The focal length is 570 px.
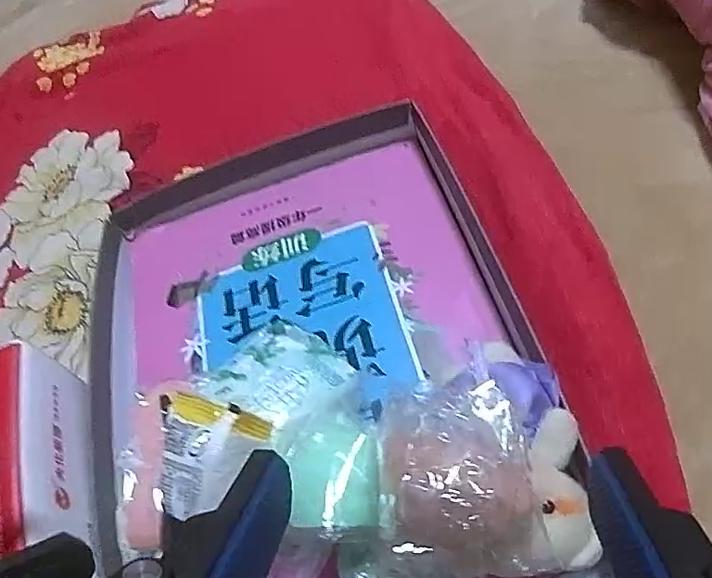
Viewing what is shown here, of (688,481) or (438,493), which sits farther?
(688,481)

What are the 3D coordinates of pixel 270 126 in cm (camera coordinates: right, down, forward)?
(-6.9, -12.6, 43.0)

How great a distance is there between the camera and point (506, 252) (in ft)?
0.999

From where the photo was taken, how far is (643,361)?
243 mm

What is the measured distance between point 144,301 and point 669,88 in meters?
0.410

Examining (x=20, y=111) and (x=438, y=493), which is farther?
(x=20, y=111)

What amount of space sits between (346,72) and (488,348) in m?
0.301

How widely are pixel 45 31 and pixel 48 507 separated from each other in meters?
0.815

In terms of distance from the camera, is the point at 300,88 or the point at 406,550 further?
the point at 300,88

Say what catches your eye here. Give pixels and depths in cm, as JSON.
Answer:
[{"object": "wrapped brown puff", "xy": [464, 488], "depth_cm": 16.7}, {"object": "green sponge", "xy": [329, 479], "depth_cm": 20.1}, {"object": "small plush toy", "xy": [565, 497], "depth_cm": 17.8}]

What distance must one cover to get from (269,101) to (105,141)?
0.538 ft

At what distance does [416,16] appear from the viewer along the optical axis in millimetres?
475

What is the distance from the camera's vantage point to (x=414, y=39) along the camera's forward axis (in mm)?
451

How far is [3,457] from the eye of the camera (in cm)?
21.6

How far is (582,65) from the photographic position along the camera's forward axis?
16.17 inches

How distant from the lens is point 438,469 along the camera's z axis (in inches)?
6.78

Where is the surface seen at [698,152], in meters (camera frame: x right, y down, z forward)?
(0.228, -0.096, 0.327)

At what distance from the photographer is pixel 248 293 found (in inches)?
13.22
